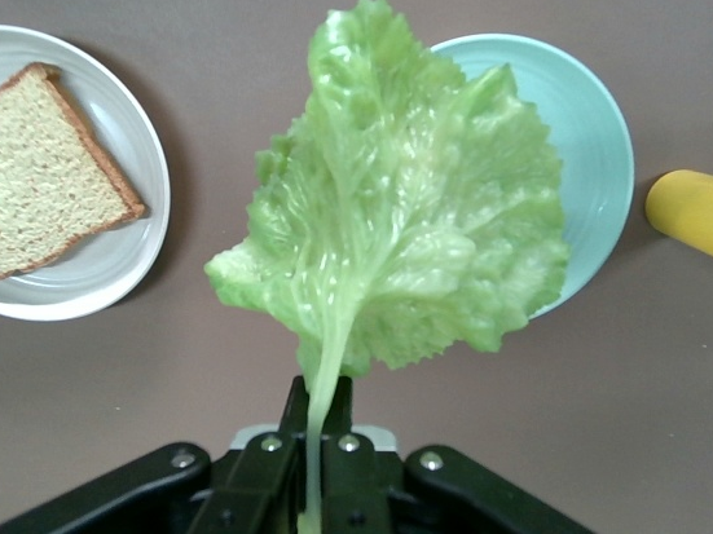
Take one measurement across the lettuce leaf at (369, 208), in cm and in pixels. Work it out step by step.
Real size ≈ 11.5 cm
Edge pixels: (223, 303), (532, 103)
Size in pixels = √((532 − 223)² + (303 − 103)²) = 368 px
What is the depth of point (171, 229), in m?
0.37
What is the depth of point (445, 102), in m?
0.15
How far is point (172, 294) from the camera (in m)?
0.38
